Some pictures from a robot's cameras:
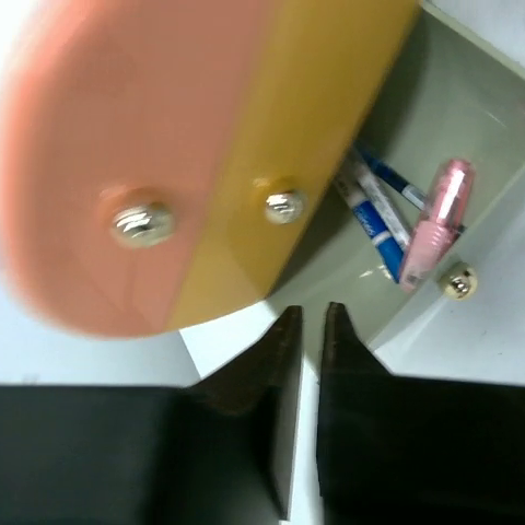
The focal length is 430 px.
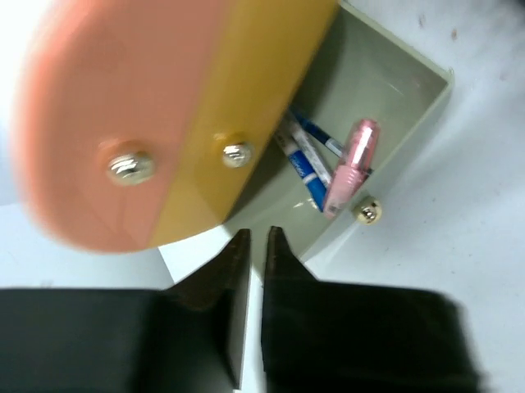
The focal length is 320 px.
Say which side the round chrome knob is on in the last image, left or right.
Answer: left
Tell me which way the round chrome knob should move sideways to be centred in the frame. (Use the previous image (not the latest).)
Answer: right
